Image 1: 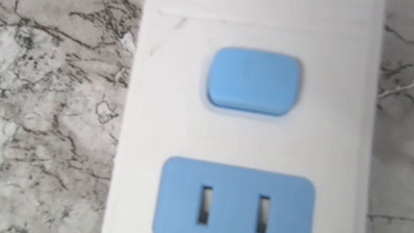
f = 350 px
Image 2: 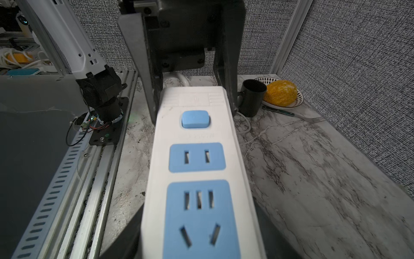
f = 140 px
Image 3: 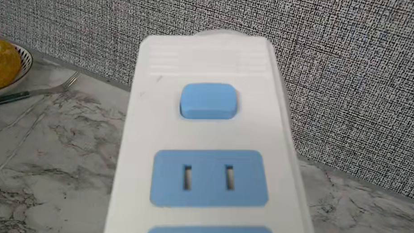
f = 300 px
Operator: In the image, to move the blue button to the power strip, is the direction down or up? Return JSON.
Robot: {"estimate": "down"}
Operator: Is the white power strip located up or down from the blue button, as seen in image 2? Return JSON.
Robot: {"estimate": "down"}
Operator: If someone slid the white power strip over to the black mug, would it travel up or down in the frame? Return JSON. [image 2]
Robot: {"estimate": "up"}
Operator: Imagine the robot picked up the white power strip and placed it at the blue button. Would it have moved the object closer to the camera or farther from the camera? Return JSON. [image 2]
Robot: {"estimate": "farther"}
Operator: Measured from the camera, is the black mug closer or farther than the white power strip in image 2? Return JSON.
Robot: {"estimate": "farther"}
